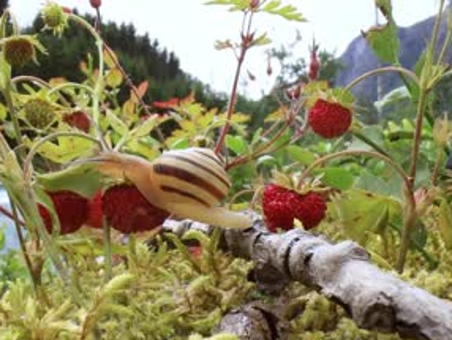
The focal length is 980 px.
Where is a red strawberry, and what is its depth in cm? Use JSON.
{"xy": [291, 207], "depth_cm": 24.2}
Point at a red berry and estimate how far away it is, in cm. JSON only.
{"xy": [130, 209], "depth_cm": 20.8}
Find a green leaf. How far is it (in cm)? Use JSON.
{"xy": [365, 212], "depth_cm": 23.7}
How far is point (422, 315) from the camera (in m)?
0.170
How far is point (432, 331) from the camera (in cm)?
16.8
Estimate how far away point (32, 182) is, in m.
0.213
